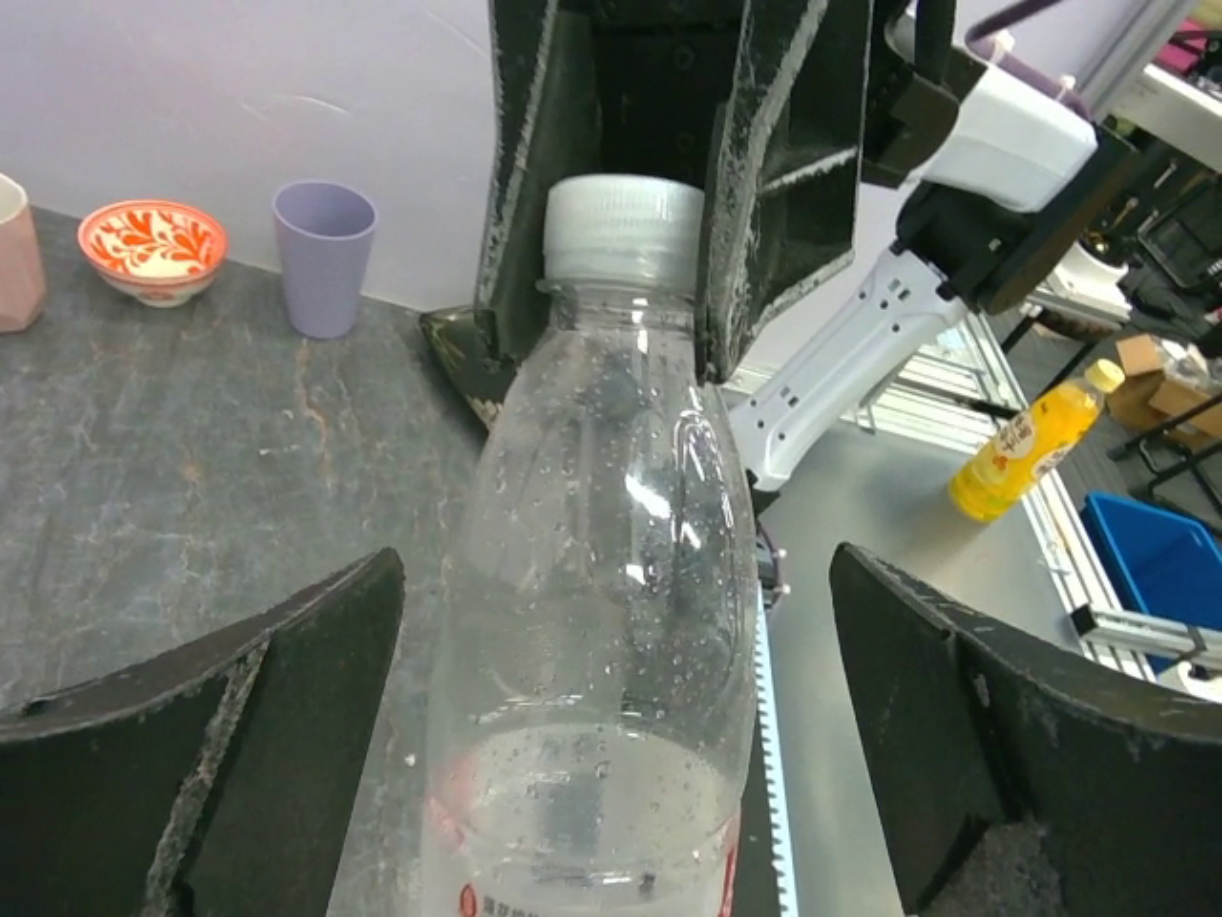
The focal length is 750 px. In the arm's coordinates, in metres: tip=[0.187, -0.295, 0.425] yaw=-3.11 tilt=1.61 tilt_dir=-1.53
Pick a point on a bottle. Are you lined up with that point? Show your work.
Bottle: pixel (592, 696)
Where the gripper would land if it went straight down: (614, 554)
Offset right in the picture ≈ -0.005 m
Offset up in the picture ≈ -0.034 m
Picture right, in the arm's axes = (cos(yaw), sin(yaw)) = (cos(-3.11), sin(-3.11)) = (-1.000, -0.032)
Picture up, in the arm's axes = (-sin(yaw), cos(yaw)) = (0.032, -1.000)
Move = offset right × picture right + offset up × picture up = -0.005 × (-1.000, -0.032) + (-0.034) × (0.032, -1.000) = (0.004, 0.034) m
Target = tip + move = (0.187, -0.295) + (0.004, 0.034) = (0.191, -0.261) m
Distance to move = √(0.004² + 0.034²) = 0.034 m
Lined up (within 0.02 m)? 0.034 ≥ 0.02, so no
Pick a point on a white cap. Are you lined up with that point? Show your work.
White cap: pixel (613, 228)
Where the gripper would land if it went straight down: (614, 554)
Offset right in the picture ≈ -0.015 m
Offset up in the picture ≈ 0.027 m
Picture right, in the arm's axes = (cos(yaw), sin(yaw)) = (cos(-3.11), sin(-3.11)) = (-1.000, -0.032)
Picture up, in the arm's axes = (-sin(yaw), cos(yaw)) = (0.032, -1.000)
Move = offset right × picture right + offset up × picture up = -0.015 × (-1.000, -0.032) + 0.027 × (0.032, -1.000) = (0.016, -0.027) m
Target = tip + move = (0.187, -0.295) + (0.016, -0.027) = (0.203, -0.322) m
Distance to move = √(0.016² + (-0.027)²) = 0.031 m
Lined up (within 0.02 m)? 0.031 ≥ 0.02, so no
